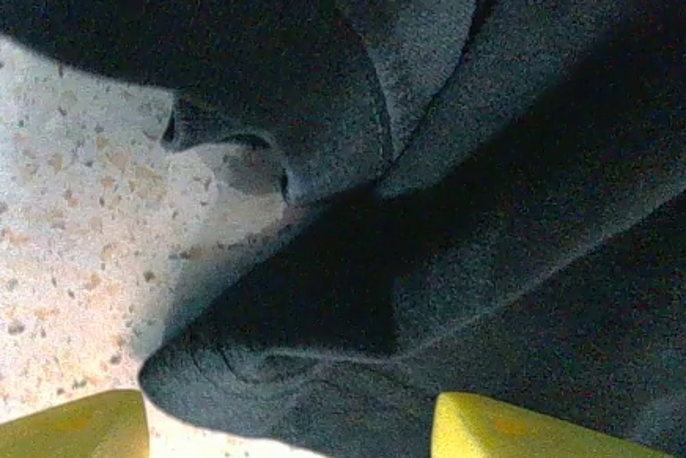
Query: How should the TCP move, along its own three axes, to reach the black cloth @ <496, 35>?
A) 0.033 meters to the right, 0.051 meters down, 0.035 meters forward B) 0.033 meters to the left, 0.051 meters down, 0.035 meters forward C) 0.033 meters to the right, 0.051 meters up, 0.035 meters forward D) 0.033 meters to the left, 0.051 meters up, 0.035 meters forward
Result: C
